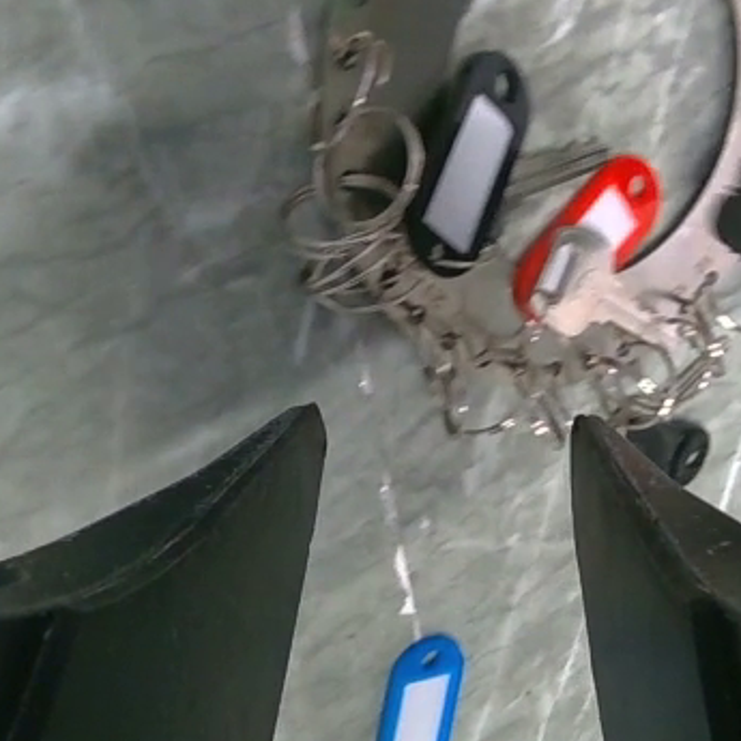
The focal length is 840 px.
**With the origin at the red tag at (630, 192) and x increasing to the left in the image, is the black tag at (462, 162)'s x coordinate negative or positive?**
positive

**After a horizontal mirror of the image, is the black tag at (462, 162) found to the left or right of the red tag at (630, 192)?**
right

